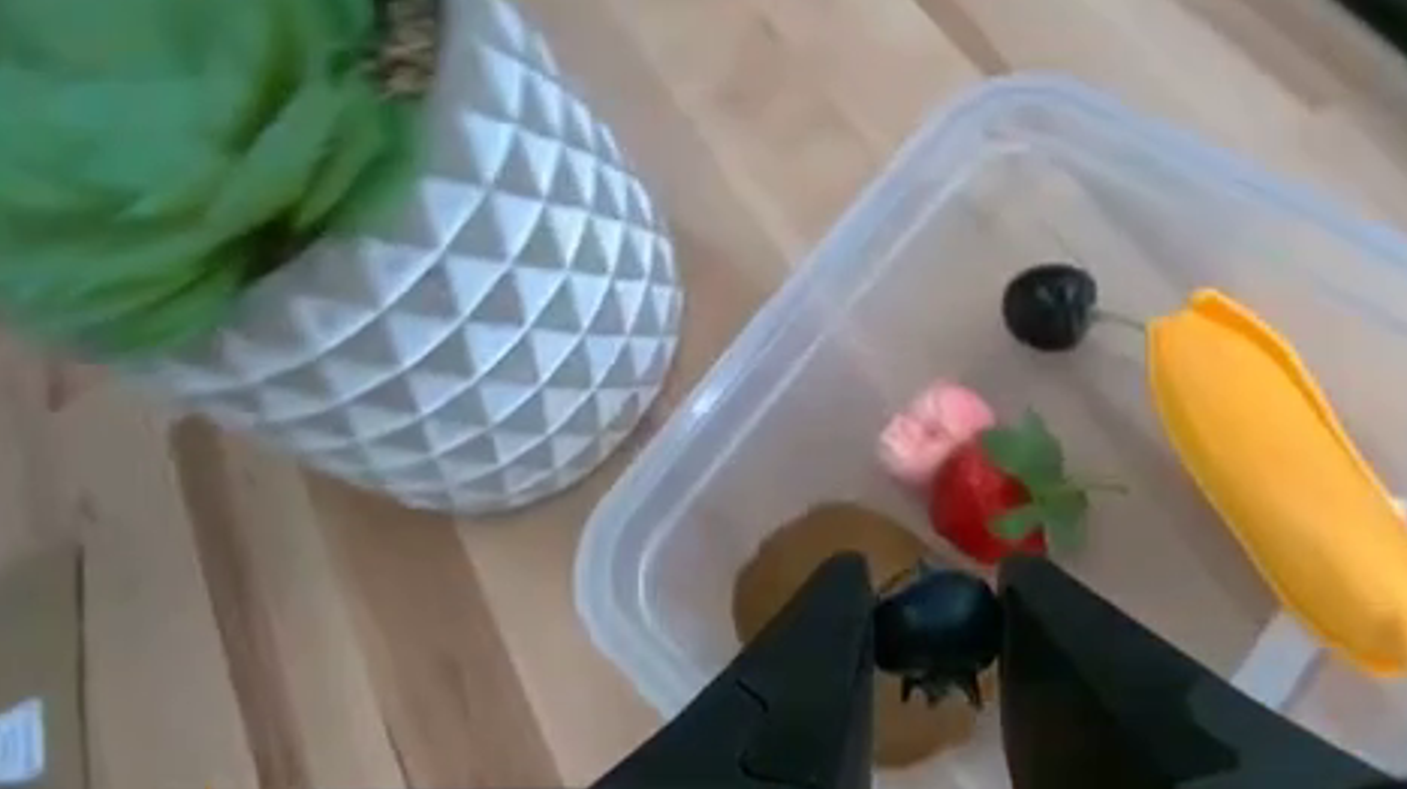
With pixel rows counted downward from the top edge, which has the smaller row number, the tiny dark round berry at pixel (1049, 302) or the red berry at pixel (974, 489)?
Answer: the tiny dark round berry
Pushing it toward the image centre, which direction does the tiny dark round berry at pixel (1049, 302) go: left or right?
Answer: left
